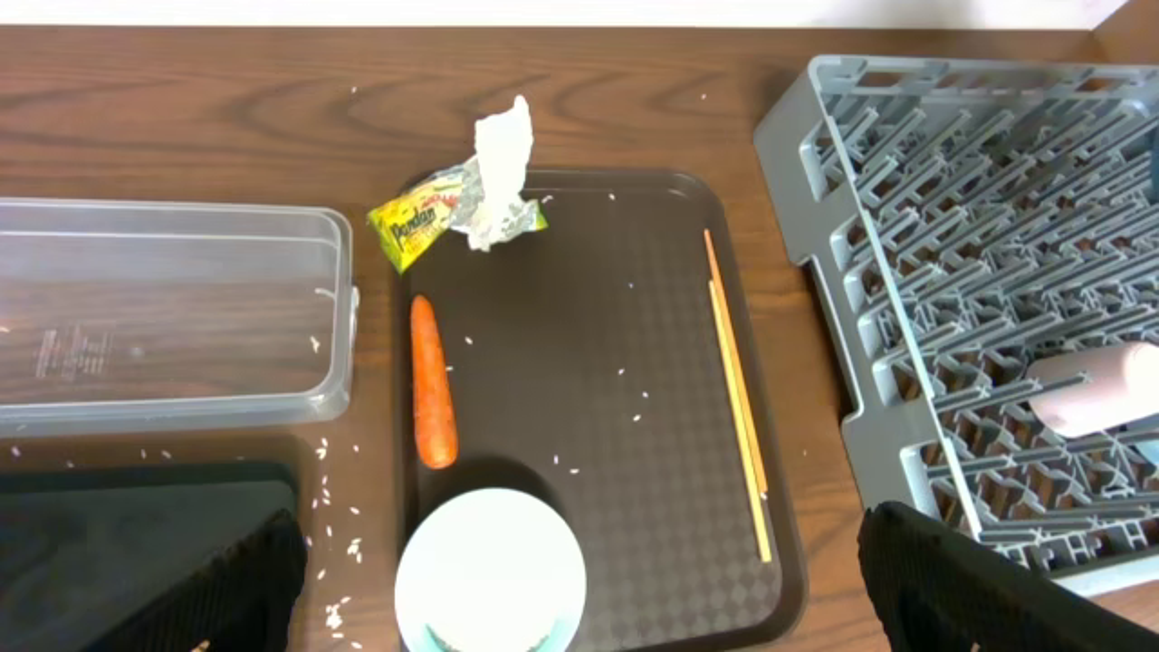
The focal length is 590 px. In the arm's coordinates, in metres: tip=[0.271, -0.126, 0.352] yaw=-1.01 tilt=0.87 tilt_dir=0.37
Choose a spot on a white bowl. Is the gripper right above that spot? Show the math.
White bowl: at (493, 558)
Where the gripper would land: (470, 558)
Error right in the image ≈ 0.015 m
Error up in the image ≈ 0.000 m
Image right, in the arm's axes = (cos(yaw), sin(yaw)) = (cos(-1.01), sin(-1.01)) = (0.532, -0.847)
Image up, in the arm's axes = (-sin(yaw), cos(yaw)) = (0.847, 0.532)
Move = error right · image right + error up · image up = 0.015 · (0.532, -0.847) + 0.000 · (0.847, 0.532) = (0.008, -0.013) m
Goal = tip + move = (0.271, -0.126) + (0.008, -0.013) = (0.279, -0.139) m
Distance to move = √(0.008² + (-0.013)²) = 0.015 m
Lined up (within 0.02 m)? 0.015 < 0.02, so yes
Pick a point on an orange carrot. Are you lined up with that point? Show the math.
Orange carrot: at (437, 435)
Where the gripper would land: (470, 558)
Error right in the image ≈ -0.030 m
Error up in the image ≈ 0.080 m
Image right, in the arm's axes = (cos(yaw), sin(yaw)) = (cos(-1.01), sin(-1.01)) = (0.532, -0.847)
Image up, in the arm's axes = (-sin(yaw), cos(yaw)) = (0.847, 0.532)
Move = error right · image right + error up · image up = -0.030 · (0.532, -0.847) + 0.080 · (0.847, 0.532) = (0.052, 0.068) m
Goal = tip + move = (0.271, -0.126) + (0.052, 0.068) = (0.323, -0.058) m
Distance to move = √(0.052² + 0.068²) = 0.086 m
Lined up (within 0.02 m)? 0.086 ≥ 0.02, so no
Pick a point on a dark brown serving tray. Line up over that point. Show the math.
Dark brown serving tray: at (576, 306)
Where the gripper would land: (470, 558)
Error right in the image ≈ 0.074 m
Error up in the image ≈ 0.200 m
Image right, in the arm's axes = (cos(yaw), sin(yaw)) = (cos(-1.01), sin(-1.01)) = (0.532, -0.847)
Image up, in the arm's axes = (-sin(yaw), cos(yaw)) = (0.847, 0.532)
Move = error right · image right + error up · image up = 0.074 · (0.532, -0.847) + 0.200 · (0.847, 0.532) = (0.209, 0.044) m
Goal = tip + move = (0.271, -0.126) + (0.209, 0.044) = (0.480, -0.082) m
Distance to move = √(0.209² + 0.044²) = 0.214 m
Lined up to begin with (within 0.02 m)? 0.214 ≥ 0.02, so no
